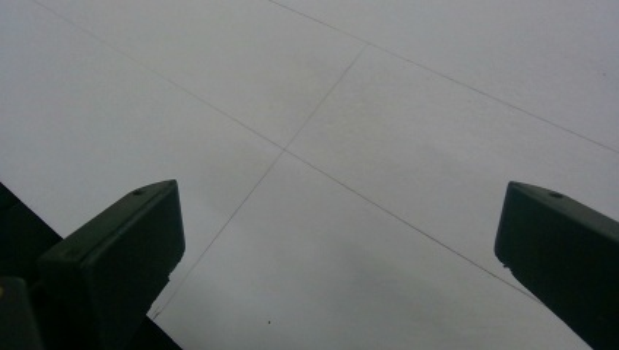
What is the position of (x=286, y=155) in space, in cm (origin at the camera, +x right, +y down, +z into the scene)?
(-1.3, -1.1, 18.2)

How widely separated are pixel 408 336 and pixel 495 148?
10.9 centimetres

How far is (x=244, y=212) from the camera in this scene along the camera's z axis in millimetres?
172

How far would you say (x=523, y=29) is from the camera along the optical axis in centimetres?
20.1

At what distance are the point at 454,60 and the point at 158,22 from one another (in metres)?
0.209

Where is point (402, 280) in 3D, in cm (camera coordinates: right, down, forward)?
(4.5, 5.1, 15.2)

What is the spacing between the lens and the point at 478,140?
175 millimetres

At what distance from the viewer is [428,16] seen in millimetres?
212

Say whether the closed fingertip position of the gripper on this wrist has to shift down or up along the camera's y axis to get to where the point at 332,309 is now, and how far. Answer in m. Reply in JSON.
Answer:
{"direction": "down", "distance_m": 0.057}

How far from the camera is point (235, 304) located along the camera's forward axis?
0.154 metres

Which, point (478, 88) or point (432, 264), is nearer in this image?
point (432, 264)

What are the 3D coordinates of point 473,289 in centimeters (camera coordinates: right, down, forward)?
(7.7, 5.4, 14.7)

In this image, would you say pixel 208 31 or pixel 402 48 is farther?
pixel 208 31

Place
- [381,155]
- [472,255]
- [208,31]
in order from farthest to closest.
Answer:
[208,31] > [381,155] > [472,255]

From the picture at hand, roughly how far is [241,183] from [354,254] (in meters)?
0.072

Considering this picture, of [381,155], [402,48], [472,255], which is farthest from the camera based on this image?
[402,48]

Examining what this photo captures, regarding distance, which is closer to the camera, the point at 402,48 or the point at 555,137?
the point at 555,137

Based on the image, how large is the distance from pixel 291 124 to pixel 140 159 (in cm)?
9.2

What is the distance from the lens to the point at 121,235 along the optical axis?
0.216 feet

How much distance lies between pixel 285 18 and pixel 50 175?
0.595 ft

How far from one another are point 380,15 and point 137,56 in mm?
171

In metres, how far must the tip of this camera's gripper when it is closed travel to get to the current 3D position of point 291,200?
0.063

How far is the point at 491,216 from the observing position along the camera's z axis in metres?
0.159

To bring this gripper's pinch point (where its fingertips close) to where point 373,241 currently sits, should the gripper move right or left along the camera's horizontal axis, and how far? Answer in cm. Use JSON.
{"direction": "right", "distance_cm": 2.3}

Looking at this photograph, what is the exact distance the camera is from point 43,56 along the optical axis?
228mm

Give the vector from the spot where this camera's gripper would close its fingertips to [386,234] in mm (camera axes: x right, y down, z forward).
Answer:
(30, 24, 48)

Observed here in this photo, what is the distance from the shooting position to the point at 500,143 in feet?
0.569
